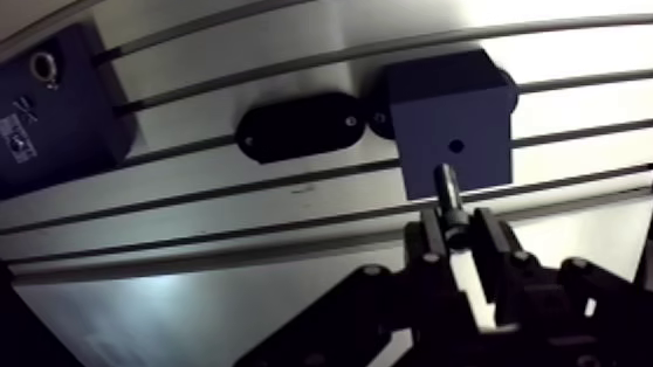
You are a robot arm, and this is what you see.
Of right or left, which half of the picture contains the blue block @ (451, 110)?
right
Reading the picture like a line of English text, which of the blue block @ (451, 110) or the black mount would you reach last?
the blue block
If this photo were cropped to just its right half, would most of the tray @ (60, 98) survive the crop?
no
